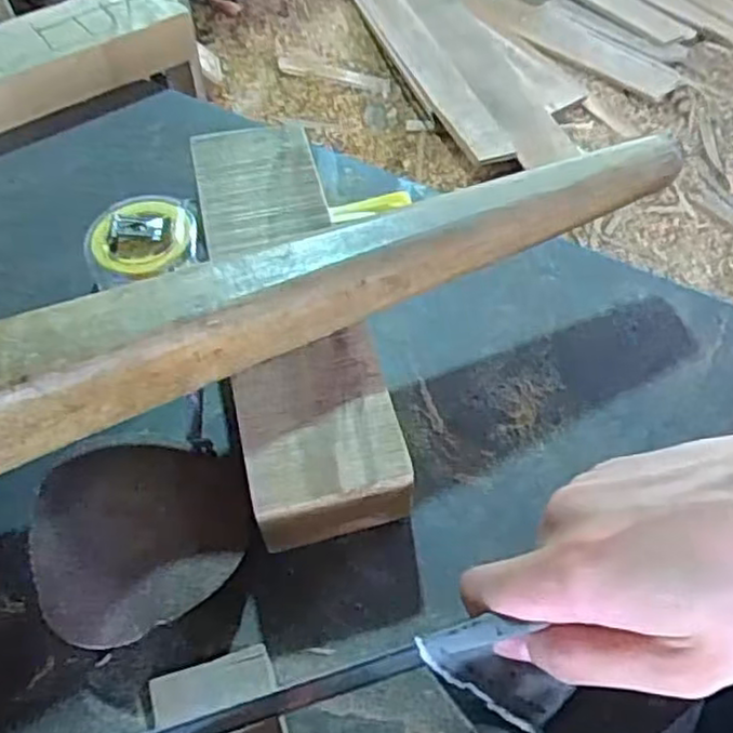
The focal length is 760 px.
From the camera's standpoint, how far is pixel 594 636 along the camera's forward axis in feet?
0.81

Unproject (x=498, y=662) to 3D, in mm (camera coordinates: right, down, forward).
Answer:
(47, 105, 270)

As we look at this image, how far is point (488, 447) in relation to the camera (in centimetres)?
35.6

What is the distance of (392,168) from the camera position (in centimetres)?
172.6

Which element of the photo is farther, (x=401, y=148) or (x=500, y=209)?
(x=401, y=148)

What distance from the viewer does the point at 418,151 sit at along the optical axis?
1716mm

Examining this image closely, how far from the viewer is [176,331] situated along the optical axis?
29.8 centimetres

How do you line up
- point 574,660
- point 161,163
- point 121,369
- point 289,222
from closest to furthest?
point 574,660, point 121,369, point 289,222, point 161,163

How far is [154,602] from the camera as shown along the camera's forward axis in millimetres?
294

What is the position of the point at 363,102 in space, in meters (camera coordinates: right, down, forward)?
(-0.006, -0.630, 1.802)

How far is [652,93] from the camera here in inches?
70.83

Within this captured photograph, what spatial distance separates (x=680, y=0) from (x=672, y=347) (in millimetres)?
1982

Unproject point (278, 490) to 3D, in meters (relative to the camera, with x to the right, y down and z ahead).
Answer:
(-0.035, 0.049, 0.300)

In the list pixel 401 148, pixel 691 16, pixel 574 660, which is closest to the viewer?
pixel 574 660

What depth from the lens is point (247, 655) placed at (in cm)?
27.3

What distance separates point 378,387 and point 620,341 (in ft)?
0.46

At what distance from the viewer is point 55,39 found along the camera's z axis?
0.52 metres

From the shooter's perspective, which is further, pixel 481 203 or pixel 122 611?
pixel 481 203

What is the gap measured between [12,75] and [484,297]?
35.4 centimetres

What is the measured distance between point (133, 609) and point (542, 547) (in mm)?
159

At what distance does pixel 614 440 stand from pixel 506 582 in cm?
12.6

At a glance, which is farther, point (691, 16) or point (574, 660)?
point (691, 16)

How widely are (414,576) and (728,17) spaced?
6.889ft
